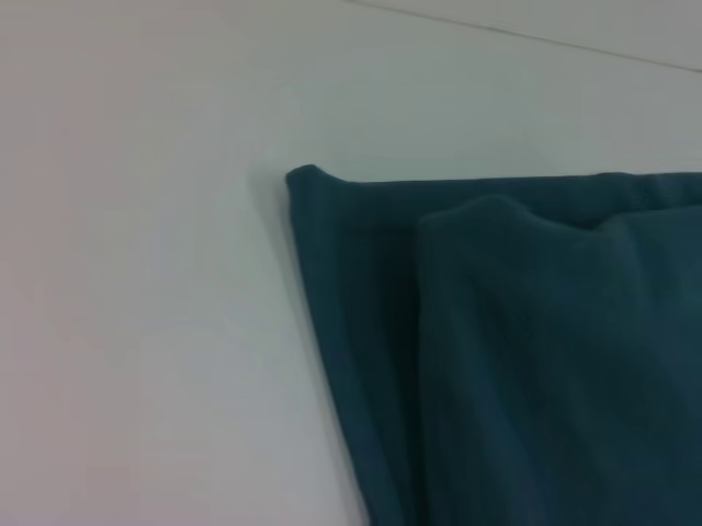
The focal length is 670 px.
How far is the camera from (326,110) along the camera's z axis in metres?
0.274

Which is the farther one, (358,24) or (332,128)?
(358,24)

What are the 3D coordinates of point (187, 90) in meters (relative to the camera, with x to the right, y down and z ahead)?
(-0.059, -0.067, 0.254)

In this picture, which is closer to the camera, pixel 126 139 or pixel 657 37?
pixel 126 139

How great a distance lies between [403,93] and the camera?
29.7cm

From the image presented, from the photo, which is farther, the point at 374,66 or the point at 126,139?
the point at 374,66

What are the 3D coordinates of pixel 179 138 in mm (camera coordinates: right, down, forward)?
(-59, -46, 241)

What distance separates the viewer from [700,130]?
366 mm

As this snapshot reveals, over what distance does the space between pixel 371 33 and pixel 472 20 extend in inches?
2.55

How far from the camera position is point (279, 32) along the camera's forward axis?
28.9 cm

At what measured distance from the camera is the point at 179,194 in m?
0.229

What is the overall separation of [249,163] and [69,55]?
0.247ft

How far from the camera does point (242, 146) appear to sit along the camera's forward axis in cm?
24.9

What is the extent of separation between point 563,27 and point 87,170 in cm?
27.2

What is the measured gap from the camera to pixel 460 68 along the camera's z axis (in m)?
0.321

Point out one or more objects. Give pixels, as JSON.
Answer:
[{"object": "shirt", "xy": [517, 351]}]

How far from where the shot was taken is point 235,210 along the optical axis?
0.233 m

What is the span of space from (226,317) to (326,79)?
4.85 inches
